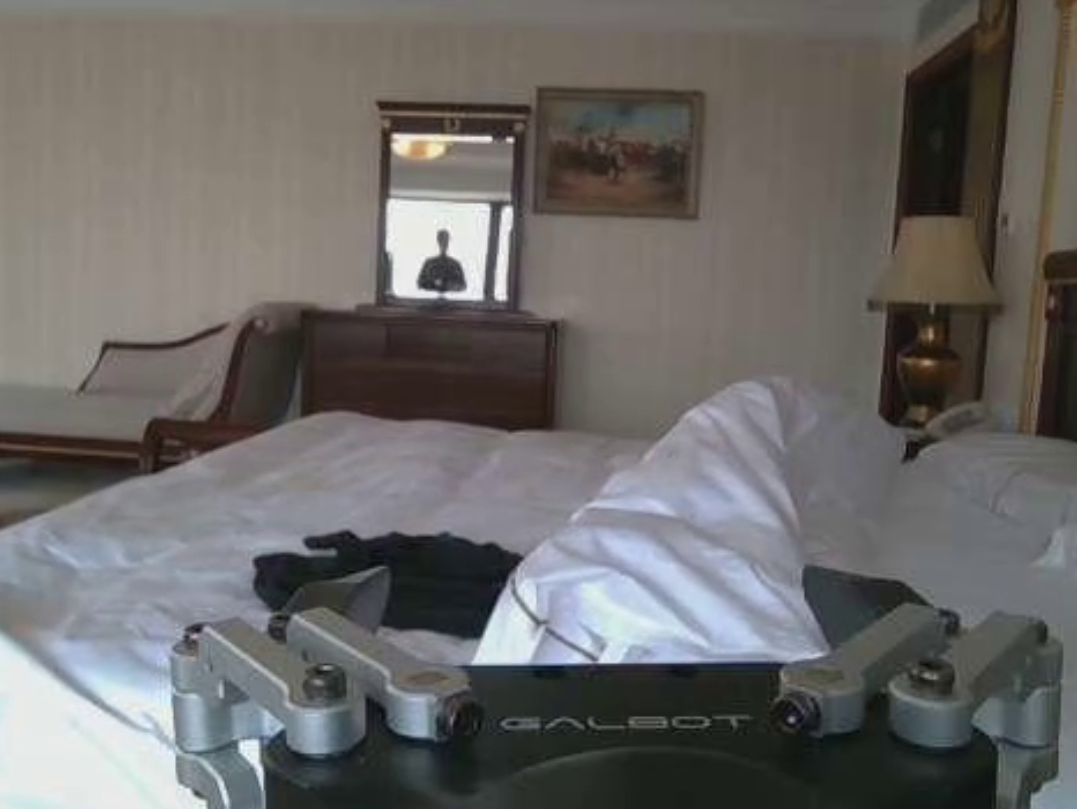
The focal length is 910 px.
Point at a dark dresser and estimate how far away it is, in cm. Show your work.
Pixel: (465, 366)
Edges: (304, 360), (553, 373)
Size in the image = √((553 - 304)² + (373 - 360)²) = 249 px
True size ≈ 112.4 cm
Distance = focal length × true size / size in the image = 910 × 112.4 / 249 = 410.8 cm
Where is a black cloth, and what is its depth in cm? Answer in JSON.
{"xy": [449, 579], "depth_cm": 121.9}
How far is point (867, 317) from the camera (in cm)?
438.1
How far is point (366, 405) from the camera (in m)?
4.084
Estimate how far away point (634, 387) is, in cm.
449.3
